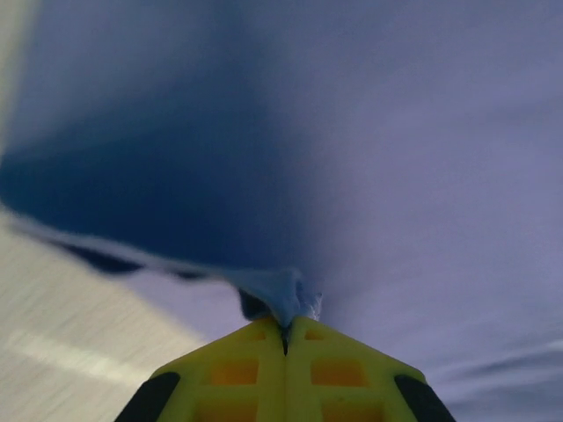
[request] Camera-to-pixel column 464, row 64 range? Measure in centimetres.
[reply] The z-distance from the camera to pixel column 464, row 64 is 17.1 centimeters.
[request] Camera-to-pixel column 438, row 365 range? Measure in centimetres.
[reply] The z-distance from the camera to pixel column 438, row 365 is 27.1 centimeters.
[request] Camera-to-pixel column 539, row 338 range? Measure in centimetres.
[reply] The z-distance from the camera to pixel column 539, row 338 is 28.7 centimeters.
[request] Camera-to-pixel column 76, row 228 range? Measure in centimetres.
[reply] The z-distance from the camera to pixel column 76, row 228 is 16.1 centimeters.
[request] Camera-to-pixel column 491, row 123 range? Measure in centimetres.
[reply] The z-distance from the camera to pixel column 491, row 123 is 18.9 centimeters.
[request] Camera-to-pixel column 487, row 103 range? Measure in centimetres.
[reply] The z-distance from the camera to pixel column 487, row 103 is 18.4 centimeters.
[request] depth from camera for pixel column 167, row 244
Measure in centimetres.
[reply] Pixel column 167, row 244 is at a depth of 17.5 centimeters.
